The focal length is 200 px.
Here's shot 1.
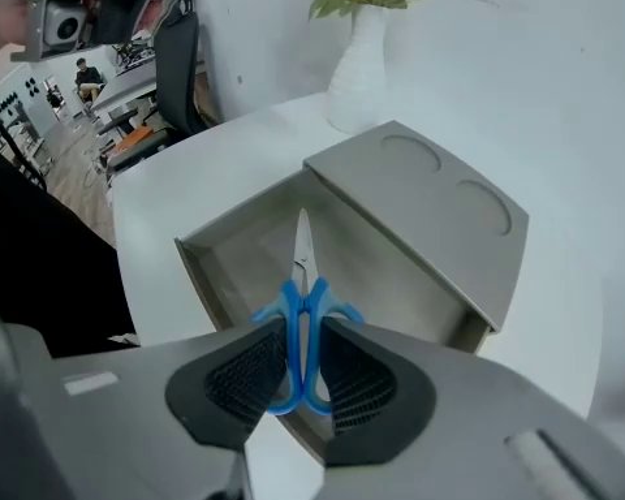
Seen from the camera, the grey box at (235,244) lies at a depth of twenty centimetres.
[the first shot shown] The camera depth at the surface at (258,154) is twenty-seven centimetres.
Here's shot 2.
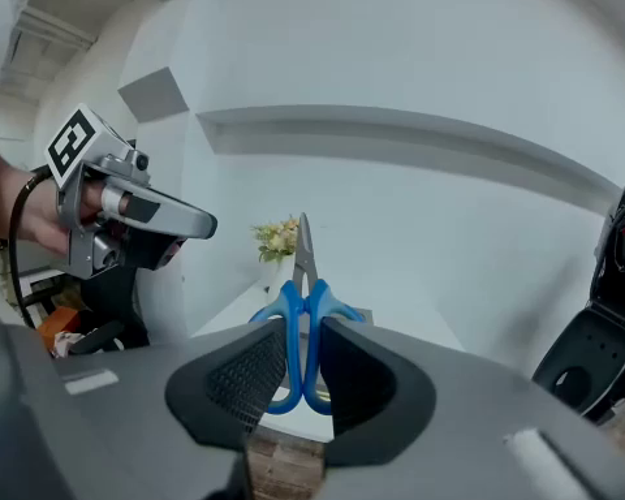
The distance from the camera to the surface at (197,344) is eight centimetres.
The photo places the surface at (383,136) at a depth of sixty-seven centimetres.
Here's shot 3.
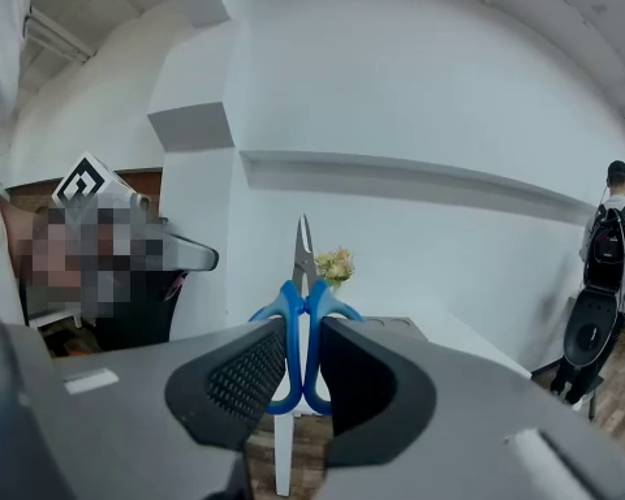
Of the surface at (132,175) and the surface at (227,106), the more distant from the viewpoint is the surface at (132,175).
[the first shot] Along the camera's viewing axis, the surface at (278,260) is nineteen centimetres out.
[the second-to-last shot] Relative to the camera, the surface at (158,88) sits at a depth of fifty-one centimetres.
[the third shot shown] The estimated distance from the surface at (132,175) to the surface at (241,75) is ninety-two centimetres.
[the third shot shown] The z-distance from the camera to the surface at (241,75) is sixty-four centimetres.
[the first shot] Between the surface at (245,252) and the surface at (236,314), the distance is six centimetres.
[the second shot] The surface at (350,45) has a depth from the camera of forty-six centimetres.
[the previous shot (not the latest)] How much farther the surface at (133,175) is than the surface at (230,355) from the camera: eight centimetres.
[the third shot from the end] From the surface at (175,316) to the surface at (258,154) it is twenty-five centimetres.
